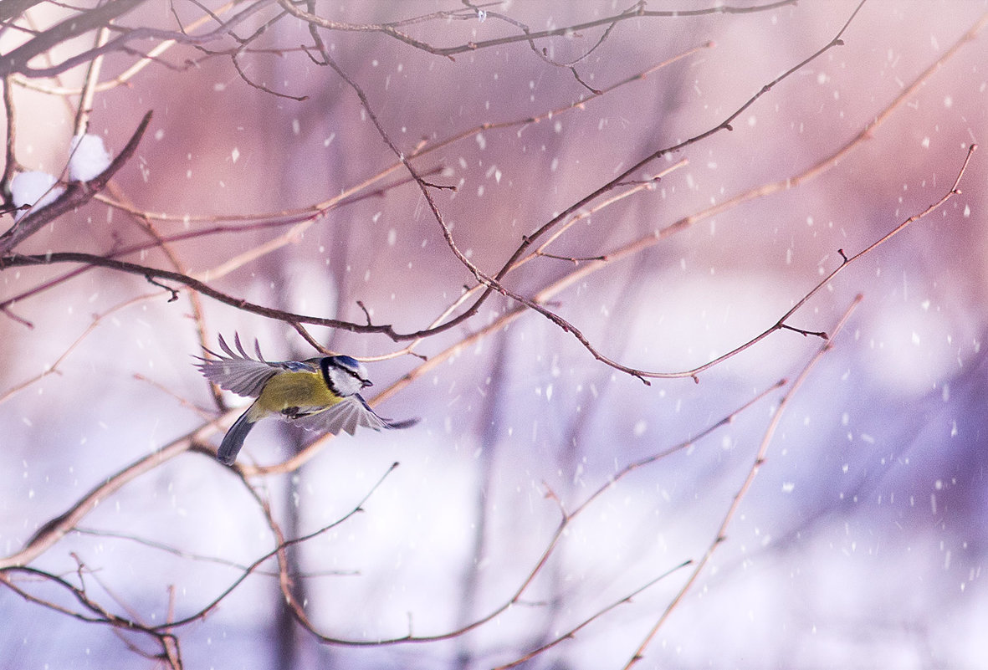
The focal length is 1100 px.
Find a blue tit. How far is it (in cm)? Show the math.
Position in the image: (293, 394)
Edge pixels: (203, 375), (417, 420)
Span in pixels = √((417 - 203)² + (420 - 375)²) = 219 px
Actual span ≈ 15.0 cm
Distance = focal length · actual span / span in pixels = 1100 · 15.0 / 219 = 75.3 cm
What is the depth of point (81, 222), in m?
1.025
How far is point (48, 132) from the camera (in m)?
1.022
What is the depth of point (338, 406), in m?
0.752
